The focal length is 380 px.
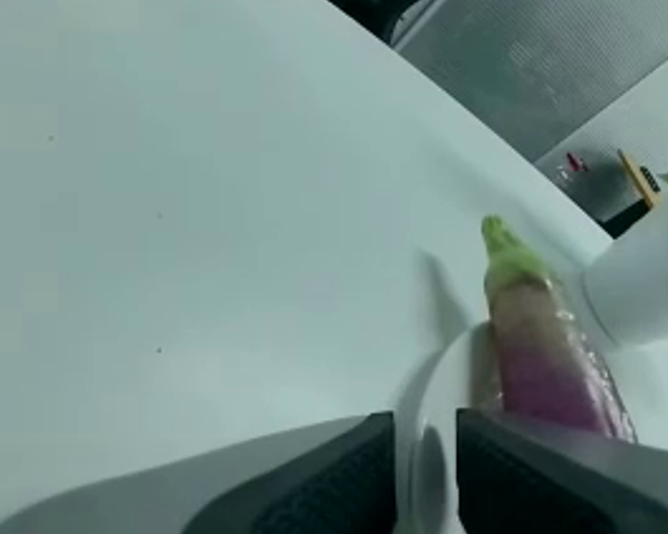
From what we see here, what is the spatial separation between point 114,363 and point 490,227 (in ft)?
0.418

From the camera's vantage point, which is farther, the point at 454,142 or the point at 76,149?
the point at 454,142

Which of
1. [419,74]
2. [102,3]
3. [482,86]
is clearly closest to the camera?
[102,3]

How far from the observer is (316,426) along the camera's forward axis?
103mm

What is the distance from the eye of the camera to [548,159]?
6.516ft

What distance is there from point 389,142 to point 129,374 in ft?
0.531

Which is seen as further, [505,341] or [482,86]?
[482,86]

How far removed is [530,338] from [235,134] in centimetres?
12.8

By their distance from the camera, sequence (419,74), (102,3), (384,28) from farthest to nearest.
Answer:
(384,28) → (419,74) → (102,3)

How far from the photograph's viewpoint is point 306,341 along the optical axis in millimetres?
117

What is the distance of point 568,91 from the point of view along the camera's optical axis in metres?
1.647

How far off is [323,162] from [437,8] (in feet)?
5.996

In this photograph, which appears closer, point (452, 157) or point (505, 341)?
point (505, 341)

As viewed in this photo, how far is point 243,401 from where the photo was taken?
0.322ft

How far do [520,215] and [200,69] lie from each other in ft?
0.714

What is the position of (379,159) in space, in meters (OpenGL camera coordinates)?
(0.021, 0.053, -0.184)

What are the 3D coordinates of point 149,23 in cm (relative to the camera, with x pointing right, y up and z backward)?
(-8.2, 9.9, -14.2)

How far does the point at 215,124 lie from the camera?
0.137 m

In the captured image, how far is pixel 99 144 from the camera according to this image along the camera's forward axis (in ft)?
0.358

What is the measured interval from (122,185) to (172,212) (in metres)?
0.017

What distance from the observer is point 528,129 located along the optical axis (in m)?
1.886

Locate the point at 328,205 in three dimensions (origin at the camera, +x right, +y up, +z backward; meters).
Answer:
(-0.002, 0.024, -0.149)

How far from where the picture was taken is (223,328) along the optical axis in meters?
0.105
